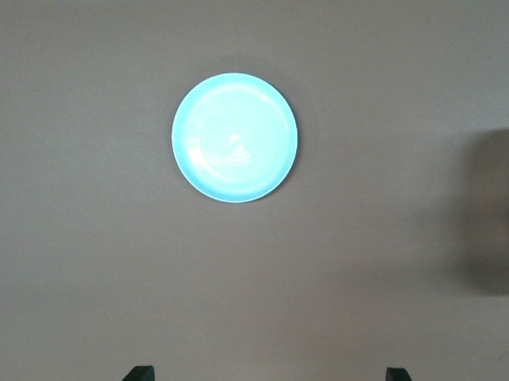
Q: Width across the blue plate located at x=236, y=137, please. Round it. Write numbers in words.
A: seven inches
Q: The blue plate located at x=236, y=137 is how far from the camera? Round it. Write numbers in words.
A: twenty-three inches
